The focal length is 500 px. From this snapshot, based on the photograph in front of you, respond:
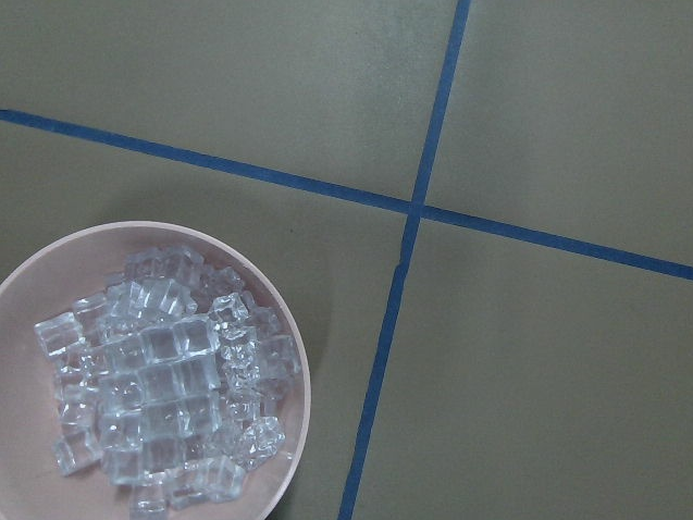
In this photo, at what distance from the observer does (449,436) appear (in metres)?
0.381

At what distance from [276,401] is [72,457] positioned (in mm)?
140

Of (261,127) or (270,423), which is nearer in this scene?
(270,423)

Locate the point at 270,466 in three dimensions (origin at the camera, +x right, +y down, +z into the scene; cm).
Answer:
(-4.9, 13.3, 32.6)

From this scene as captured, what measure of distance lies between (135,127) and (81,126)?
4.3cm

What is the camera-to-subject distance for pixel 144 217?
15.38 inches

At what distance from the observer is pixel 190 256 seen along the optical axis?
33.2cm

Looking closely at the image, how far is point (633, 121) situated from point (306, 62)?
0.262 m

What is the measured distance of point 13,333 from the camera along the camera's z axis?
12.36 inches

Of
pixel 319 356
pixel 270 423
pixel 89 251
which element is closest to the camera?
pixel 89 251

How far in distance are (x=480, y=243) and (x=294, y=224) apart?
5.70 inches

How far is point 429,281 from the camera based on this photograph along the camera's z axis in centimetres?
38.7

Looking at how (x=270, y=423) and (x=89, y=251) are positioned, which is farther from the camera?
(x=270, y=423)

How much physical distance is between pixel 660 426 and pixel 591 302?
10.7 centimetres

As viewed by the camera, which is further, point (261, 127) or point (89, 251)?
point (261, 127)

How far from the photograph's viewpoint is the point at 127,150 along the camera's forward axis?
1.292 ft

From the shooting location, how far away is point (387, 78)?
15.59 inches

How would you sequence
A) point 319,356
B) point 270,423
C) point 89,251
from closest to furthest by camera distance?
point 89,251 → point 270,423 → point 319,356

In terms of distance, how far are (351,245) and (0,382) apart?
0.248 m

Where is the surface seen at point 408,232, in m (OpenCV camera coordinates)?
(0.048, -0.022, 0.390)

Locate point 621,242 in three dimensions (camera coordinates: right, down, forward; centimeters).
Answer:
(21.3, -1.4, 38.9)

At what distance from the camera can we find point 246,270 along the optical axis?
0.302 metres

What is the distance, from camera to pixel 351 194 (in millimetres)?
391
